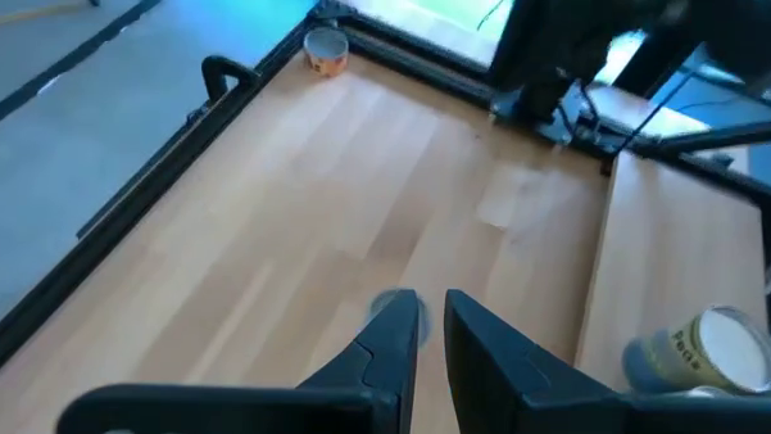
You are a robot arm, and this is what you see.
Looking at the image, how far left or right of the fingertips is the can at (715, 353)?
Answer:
right 9.7 inches
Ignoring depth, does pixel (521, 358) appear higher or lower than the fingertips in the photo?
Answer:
lower
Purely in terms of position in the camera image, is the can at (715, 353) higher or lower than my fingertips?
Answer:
lower
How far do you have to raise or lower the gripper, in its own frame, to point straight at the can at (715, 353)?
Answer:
down 5.7 inches
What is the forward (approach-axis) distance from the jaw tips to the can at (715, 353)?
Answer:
approximately 7.0 inches
